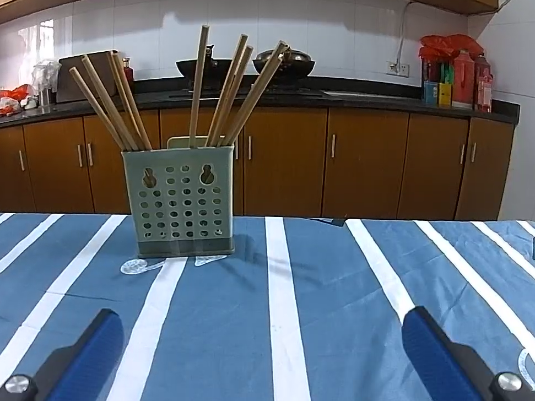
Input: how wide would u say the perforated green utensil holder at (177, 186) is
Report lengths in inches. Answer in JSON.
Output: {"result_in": 5.0}
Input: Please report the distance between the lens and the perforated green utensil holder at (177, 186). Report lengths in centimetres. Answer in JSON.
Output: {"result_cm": 39.6}
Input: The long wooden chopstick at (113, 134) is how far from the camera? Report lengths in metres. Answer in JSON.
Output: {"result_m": 0.352}
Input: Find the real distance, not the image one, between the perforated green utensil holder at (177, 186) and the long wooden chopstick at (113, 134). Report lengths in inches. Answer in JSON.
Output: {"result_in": 3.9}
